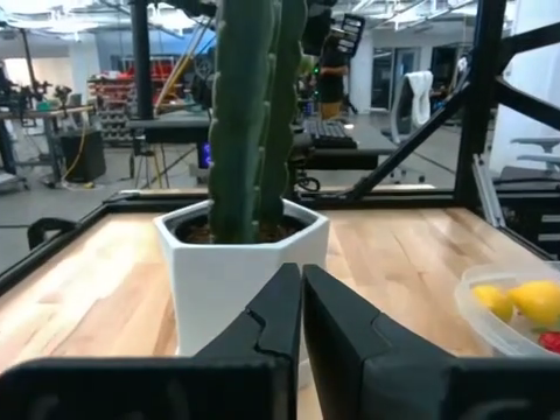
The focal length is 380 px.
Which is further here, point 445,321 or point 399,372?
point 445,321

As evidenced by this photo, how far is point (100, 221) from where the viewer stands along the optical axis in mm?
760

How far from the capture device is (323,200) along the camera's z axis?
0.840m

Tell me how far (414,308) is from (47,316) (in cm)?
43.9

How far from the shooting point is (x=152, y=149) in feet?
4.198

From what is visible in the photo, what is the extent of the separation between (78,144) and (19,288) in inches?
169.91

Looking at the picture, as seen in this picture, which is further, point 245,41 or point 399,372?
point 245,41

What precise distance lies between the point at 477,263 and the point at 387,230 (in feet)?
0.559

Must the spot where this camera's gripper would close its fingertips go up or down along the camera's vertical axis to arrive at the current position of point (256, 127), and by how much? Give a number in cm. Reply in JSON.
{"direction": "up", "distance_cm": 8.1}

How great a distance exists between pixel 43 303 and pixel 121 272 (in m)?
0.111

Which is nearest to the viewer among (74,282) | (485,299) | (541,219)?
(485,299)

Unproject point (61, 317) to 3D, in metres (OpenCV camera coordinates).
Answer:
(-0.258, 0.127, 0.432)

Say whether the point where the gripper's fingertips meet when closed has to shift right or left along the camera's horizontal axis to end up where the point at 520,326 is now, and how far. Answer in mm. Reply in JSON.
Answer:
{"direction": "right", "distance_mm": 236}

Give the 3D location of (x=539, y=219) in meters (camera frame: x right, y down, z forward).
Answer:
(0.564, 0.022, 0.836)

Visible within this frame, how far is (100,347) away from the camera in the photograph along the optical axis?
14.90 inches

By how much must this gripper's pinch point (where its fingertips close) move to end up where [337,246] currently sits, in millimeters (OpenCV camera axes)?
(91, 42, 536)

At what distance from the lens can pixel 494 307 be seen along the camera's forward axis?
15.01 inches

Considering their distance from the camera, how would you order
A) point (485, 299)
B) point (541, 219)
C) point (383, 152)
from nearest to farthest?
point (485, 299)
point (541, 219)
point (383, 152)

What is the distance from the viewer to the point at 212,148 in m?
0.285

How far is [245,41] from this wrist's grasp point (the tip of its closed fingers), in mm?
202

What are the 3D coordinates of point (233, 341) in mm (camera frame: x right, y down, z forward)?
(-8, 22, 62)

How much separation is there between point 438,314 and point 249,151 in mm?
313

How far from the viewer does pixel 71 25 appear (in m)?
4.587

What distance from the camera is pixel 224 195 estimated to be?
0.296 meters

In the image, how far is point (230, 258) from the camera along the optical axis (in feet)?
0.902

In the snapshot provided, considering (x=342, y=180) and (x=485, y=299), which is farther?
(x=342, y=180)

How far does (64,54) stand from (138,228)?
16.686 feet
